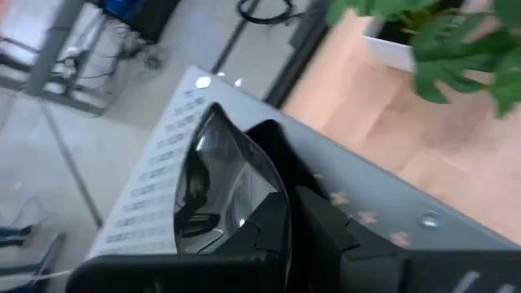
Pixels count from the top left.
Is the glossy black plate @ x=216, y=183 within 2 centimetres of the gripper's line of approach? no
